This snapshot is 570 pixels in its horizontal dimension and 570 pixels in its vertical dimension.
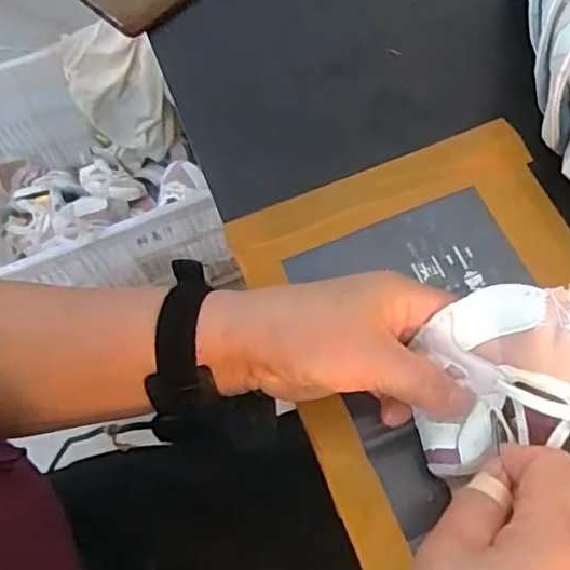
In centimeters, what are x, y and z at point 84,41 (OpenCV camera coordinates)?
(-34.1, -41.6, 106.4)

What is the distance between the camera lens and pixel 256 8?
503 millimetres

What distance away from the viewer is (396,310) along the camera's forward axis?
0.325 metres

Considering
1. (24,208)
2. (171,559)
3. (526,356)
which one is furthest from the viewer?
(24,208)

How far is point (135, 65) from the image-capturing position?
3.526ft

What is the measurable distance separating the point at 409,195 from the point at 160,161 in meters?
0.859

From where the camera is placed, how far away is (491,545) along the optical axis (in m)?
0.264

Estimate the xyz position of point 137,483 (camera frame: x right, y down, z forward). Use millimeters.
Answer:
(-124, 166, 569)

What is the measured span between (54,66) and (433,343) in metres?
0.995

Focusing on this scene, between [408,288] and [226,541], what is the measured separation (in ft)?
1.078

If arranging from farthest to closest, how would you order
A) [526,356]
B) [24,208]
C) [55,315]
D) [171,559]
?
[24,208] → [171,559] → [55,315] → [526,356]

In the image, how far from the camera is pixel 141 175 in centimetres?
120.8

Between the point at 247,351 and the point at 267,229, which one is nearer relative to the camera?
the point at 247,351

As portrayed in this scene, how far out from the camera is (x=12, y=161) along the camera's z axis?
1236mm

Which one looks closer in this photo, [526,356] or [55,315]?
[526,356]

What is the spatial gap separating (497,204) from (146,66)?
0.811m

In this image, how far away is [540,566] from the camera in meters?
0.248

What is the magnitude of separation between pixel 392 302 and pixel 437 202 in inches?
4.97

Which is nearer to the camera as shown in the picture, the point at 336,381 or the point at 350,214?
the point at 336,381

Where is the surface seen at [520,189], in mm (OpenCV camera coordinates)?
(171, -69, 444)

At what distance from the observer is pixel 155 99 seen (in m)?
1.127

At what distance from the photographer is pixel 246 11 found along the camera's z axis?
50.5 cm

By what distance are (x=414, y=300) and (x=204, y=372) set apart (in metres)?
0.114
